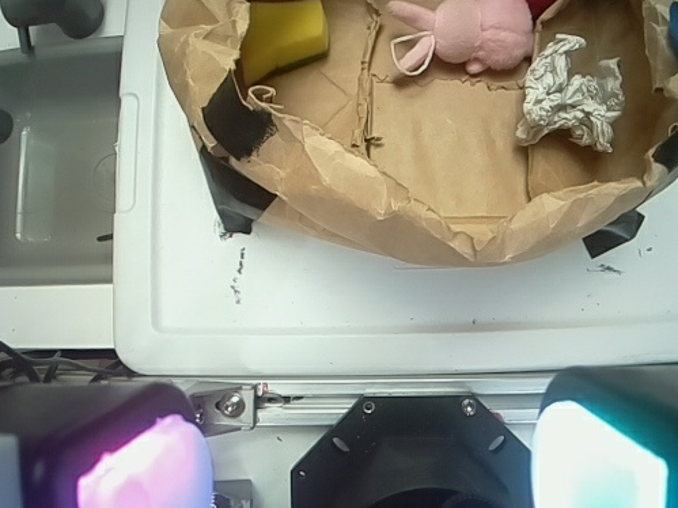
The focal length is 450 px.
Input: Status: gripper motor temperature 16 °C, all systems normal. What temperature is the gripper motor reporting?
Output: The gripper motor is reporting 16 °C.
Input: Tell me how far it is between the white board at (x=417, y=314) and the white paper at (x=569, y=93). Answer in millimeters. Just the number.
Output: 155
Input: The pink plush toy at (x=465, y=29) and the yellow sponge at (x=284, y=35): distance? Answer in millimeters. Just the number.
Output: 109
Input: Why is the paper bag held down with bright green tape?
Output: The tape is black, not green.
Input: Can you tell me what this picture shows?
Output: A torn brown paper bag holding a few items, including a pink plush toy, a yellow object and a crumpled wad, sits on a white surface beside a grey basin, with two glowing gripper fingers in the foreground.
